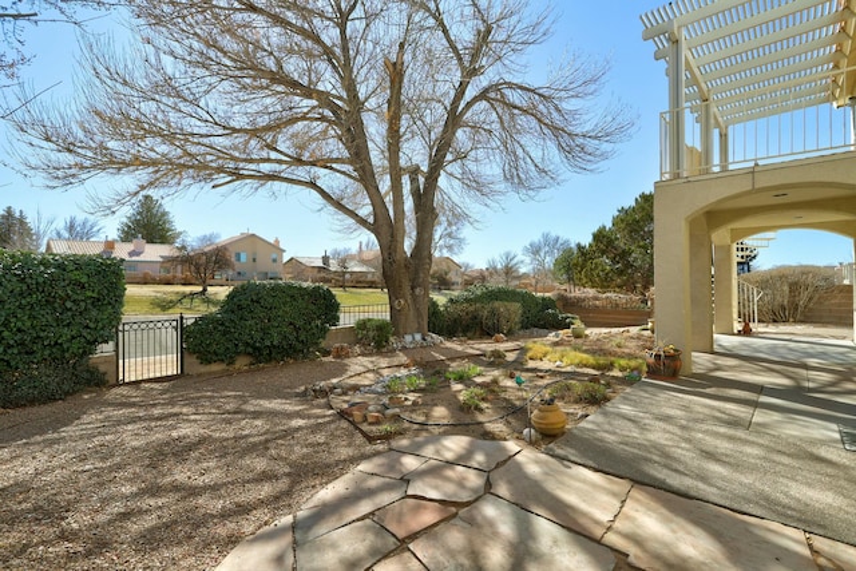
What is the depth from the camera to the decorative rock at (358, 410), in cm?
444.5
